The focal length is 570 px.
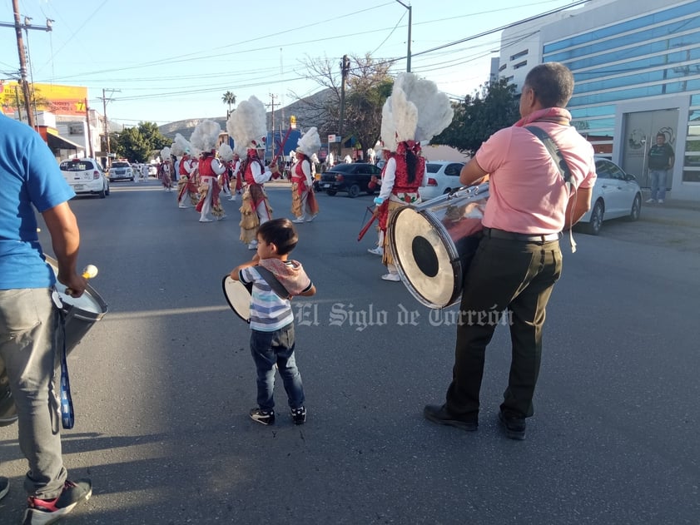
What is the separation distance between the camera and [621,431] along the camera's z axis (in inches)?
131

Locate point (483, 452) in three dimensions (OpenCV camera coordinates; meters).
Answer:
(0.73, 1.05, 3.12)

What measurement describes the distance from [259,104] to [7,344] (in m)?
10.1

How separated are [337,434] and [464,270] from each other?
121cm

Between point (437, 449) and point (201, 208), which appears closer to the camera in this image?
point (437, 449)

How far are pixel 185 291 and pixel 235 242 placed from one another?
3.92m

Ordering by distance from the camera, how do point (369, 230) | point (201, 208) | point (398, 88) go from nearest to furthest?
1. point (398, 88)
2. point (369, 230)
3. point (201, 208)

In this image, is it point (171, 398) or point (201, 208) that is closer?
point (171, 398)

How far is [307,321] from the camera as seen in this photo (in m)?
5.53

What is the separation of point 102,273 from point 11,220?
230 inches

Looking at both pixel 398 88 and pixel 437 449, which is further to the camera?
pixel 398 88

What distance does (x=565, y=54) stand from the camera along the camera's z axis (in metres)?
23.1

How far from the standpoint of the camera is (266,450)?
3136 mm

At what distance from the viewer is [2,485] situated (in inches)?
106

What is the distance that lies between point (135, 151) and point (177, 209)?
6607 centimetres

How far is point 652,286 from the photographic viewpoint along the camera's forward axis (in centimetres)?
698

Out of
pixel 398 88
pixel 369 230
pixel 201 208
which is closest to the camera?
pixel 398 88

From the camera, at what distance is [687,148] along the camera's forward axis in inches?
691

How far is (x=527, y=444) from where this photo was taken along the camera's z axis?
10.5ft

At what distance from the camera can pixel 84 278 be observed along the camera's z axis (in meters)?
2.68

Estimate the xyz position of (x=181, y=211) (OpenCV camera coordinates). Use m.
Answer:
(-5.06, -1.53, 17.00)

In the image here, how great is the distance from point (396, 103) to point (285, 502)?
623cm

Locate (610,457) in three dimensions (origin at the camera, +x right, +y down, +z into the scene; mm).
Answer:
(1408, 1053, 3056)
